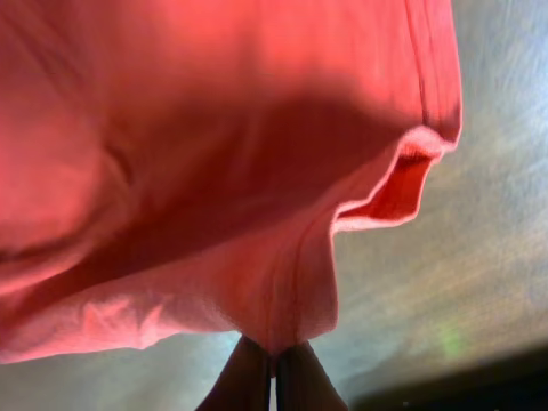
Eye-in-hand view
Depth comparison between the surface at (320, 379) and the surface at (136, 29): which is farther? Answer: I'd go with the surface at (136, 29).
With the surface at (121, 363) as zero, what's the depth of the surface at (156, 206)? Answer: Approximately -11.1 centimeters.
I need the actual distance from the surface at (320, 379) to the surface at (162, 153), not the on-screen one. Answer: 15.2 centimeters
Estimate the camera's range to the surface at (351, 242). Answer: Its depth is about 19.7 centimeters.
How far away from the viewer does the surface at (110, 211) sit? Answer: Looks like 20.6 centimeters.
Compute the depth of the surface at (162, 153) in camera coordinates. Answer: 18.8 centimeters, roughly.
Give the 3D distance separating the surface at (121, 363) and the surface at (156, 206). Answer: 18.6 centimeters or so.
